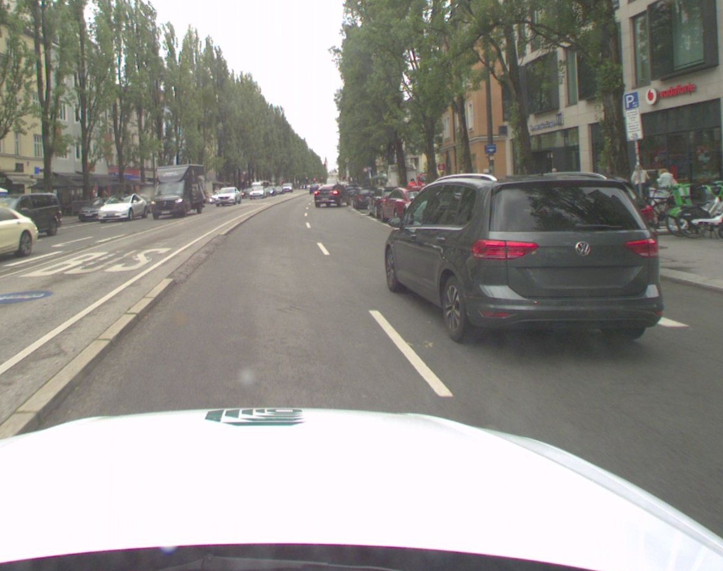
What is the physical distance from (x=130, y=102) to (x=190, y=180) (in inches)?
806

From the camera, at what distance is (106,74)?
42.5 m

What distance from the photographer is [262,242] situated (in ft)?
53.4

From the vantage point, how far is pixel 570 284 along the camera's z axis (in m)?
5.27

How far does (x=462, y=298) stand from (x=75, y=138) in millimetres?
46506

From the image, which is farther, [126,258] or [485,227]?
[126,258]

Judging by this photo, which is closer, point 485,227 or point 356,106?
point 485,227

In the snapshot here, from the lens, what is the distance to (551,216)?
520cm

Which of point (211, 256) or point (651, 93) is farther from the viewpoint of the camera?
point (651, 93)

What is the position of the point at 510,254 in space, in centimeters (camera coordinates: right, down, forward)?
(118, -29, 526)

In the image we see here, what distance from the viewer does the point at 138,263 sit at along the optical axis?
1140 centimetres

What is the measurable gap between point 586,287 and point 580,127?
98.6 feet

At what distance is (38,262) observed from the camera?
12.7 m

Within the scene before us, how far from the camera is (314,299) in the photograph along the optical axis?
26.8 feet

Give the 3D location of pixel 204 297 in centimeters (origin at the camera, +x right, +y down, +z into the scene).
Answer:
(-222, 18, 812)

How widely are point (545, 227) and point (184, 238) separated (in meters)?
14.0

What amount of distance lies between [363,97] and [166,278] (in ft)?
156

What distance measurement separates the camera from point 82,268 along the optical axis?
11140mm

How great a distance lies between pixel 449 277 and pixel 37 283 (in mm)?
6824

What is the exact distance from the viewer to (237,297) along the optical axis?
26.7 feet

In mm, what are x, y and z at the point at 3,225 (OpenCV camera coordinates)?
(-9364, -1416, 14039)

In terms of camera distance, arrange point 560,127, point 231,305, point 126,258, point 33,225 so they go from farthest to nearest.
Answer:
point 560,127 > point 33,225 > point 126,258 > point 231,305

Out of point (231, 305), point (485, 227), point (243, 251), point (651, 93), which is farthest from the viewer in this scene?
point (651, 93)
